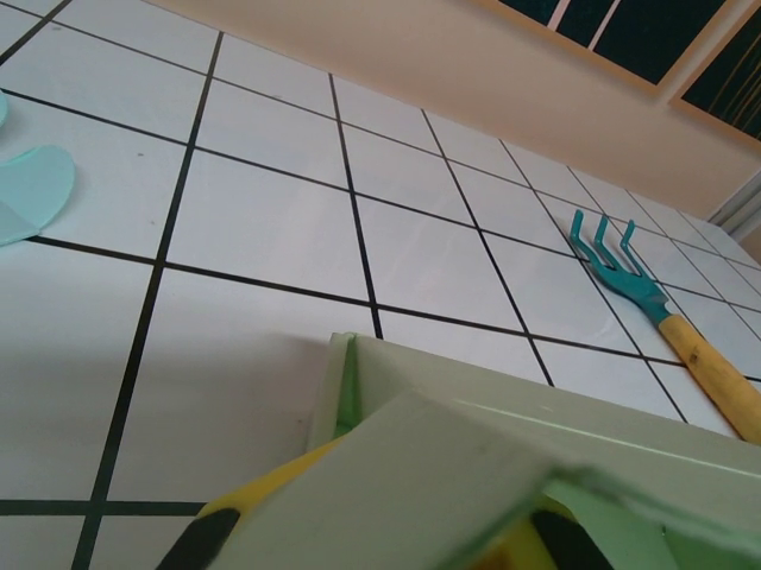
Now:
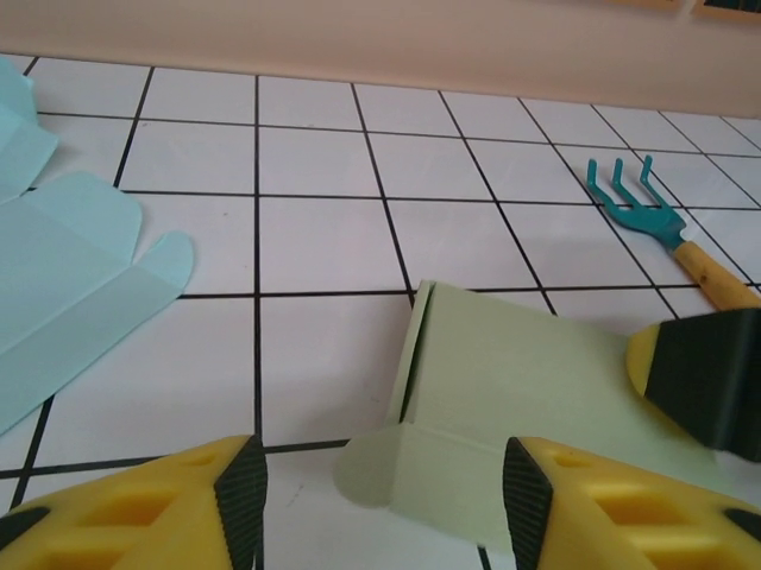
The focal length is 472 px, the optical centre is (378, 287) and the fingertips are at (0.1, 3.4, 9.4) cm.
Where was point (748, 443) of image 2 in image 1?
out of view
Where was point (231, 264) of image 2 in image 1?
[132, 214]
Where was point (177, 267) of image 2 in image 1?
[42, 195]
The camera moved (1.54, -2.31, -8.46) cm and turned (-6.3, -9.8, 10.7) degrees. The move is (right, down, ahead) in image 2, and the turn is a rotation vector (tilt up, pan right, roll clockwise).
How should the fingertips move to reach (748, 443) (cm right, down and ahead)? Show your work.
Same point in image 1: out of view, so can't triangulate
Depth ~ 18.3 cm
Right of the camera ~ 14.5 cm
Down from the camera ~ 6.1 cm
Offset = (right, down, depth) - fingertips = (14.5, 6.1, 18.3) - (0.1, 3.4, 9.4) = (14.4, 2.7, 8.9) cm
Between the fingers? no
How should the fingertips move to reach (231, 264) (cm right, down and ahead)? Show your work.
Same point in image 1: (132, 214)
Lens distortion: small
With the camera's turn undone = (132, 214) rotated by (6.3, 9.8, -10.7) degrees = (210, 205)
Parallax in y = 205 - 264 = -59 px
Pixels from centre = 205 - 287 = -82 px
Depth = (focal length * move down - pixels from centre * move ahead) / parallax = (472 * (-2.31) - (-82) * (-8.46)) / (-59) = (-1090.32 - 693.72) / (-59) = -1784.04 / (-59) = 30.2 cm
Right of the camera = (x - centre x) * depth / focal length = (231 - 378) * 30.2 / 472 = -9.4 cm
Down from the camera = (y - centre y) * depth / focal length = (264 - 287) * 30.2 / 472 = -1.5 cm
Offset = (right, down, depth) - fingertips = (-9.4, -1.5, 30.2) - (0.1, 3.4, 9.4) = (-9.5, -4.9, 20.8) cm
Between the fingers? no
